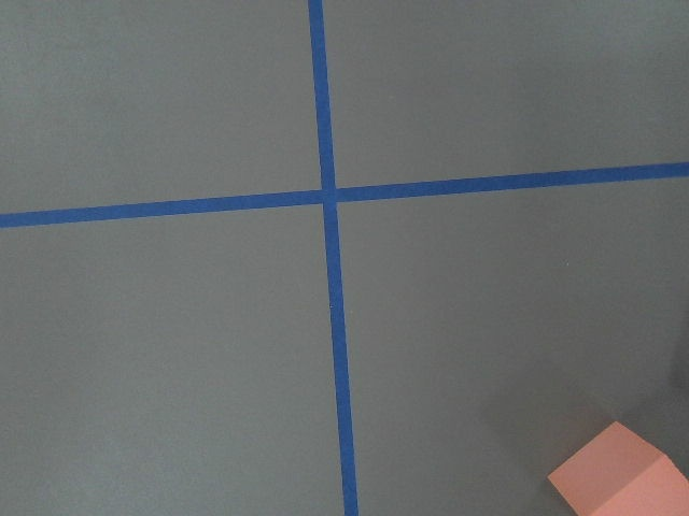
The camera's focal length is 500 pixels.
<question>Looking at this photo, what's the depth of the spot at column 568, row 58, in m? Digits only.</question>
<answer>0.349</answer>
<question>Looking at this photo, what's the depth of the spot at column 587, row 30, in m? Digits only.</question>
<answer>0.348</answer>
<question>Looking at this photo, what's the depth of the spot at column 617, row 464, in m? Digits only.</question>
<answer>0.316</answer>
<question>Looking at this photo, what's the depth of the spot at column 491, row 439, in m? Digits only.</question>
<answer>0.357</answer>
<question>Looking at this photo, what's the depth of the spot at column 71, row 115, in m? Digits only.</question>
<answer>0.365</answer>
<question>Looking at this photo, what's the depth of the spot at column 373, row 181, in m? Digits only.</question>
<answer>0.357</answer>
